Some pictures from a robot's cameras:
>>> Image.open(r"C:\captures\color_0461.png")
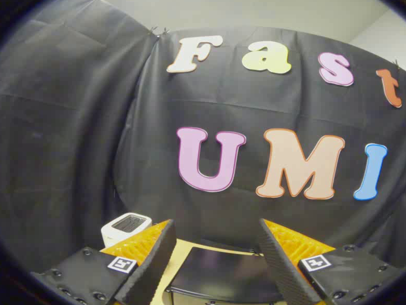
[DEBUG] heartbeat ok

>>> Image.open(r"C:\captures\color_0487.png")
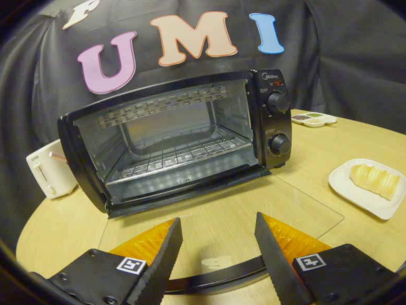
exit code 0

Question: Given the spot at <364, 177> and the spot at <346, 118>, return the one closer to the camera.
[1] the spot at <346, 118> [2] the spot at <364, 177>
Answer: [2] the spot at <364, 177>

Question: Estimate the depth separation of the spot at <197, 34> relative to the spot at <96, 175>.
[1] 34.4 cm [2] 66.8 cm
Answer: [1] 34.4 cm

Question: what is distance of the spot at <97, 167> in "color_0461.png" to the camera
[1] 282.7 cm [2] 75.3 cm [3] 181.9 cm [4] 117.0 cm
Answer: [2] 75.3 cm

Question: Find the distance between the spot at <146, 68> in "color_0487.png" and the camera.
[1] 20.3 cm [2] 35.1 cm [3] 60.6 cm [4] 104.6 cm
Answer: [3] 60.6 cm

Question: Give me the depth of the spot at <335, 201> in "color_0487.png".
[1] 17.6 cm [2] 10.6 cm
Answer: [1] 17.6 cm

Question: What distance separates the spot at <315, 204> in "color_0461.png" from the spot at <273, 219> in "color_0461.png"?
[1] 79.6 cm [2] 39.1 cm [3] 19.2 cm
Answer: [3] 19.2 cm

